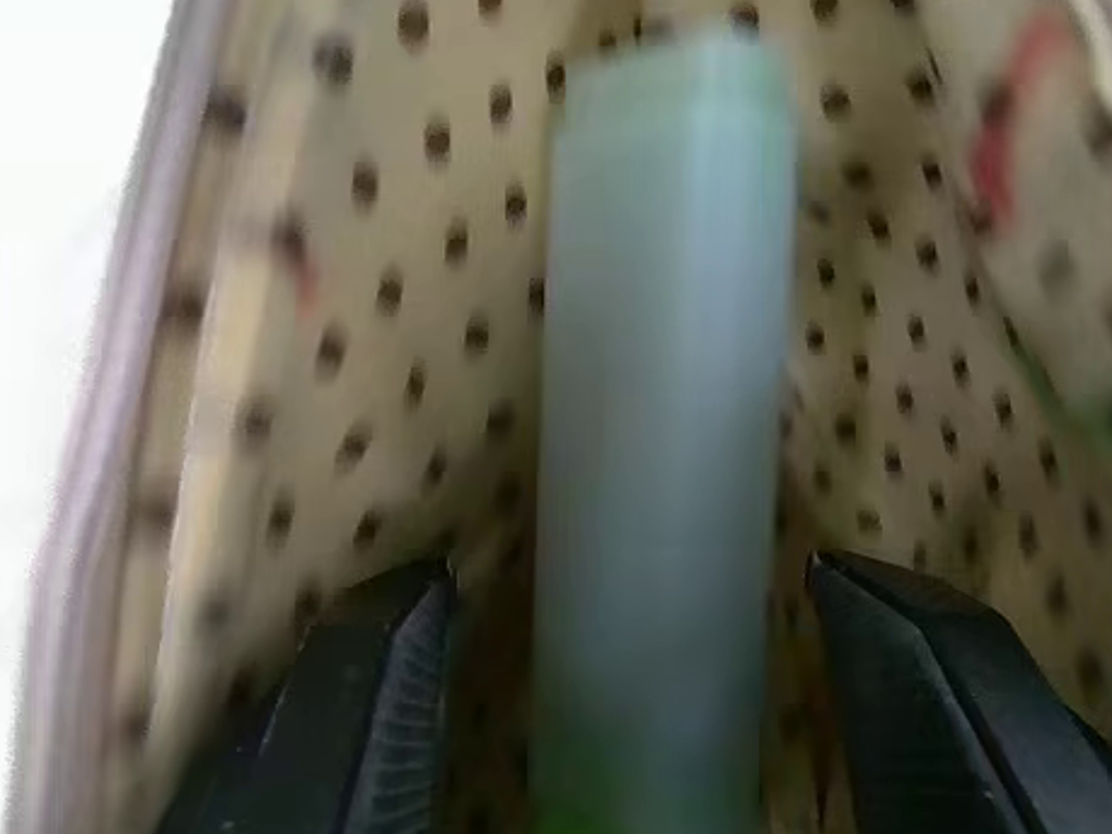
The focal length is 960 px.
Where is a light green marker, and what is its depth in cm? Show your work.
Location: (653, 537)
Edge pixels: (538, 554), (769, 563)
Apparent size = sqrt((769 - 538)**2 + (563 - 554)**2) = 231 px
True size ~ 2.3 cm
Distance = focal length * true size / apparent size = 960 * 2.3 / 231 = 9.6 cm
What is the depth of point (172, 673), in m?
0.064
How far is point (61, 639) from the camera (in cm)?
6.3
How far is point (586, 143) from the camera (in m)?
0.086
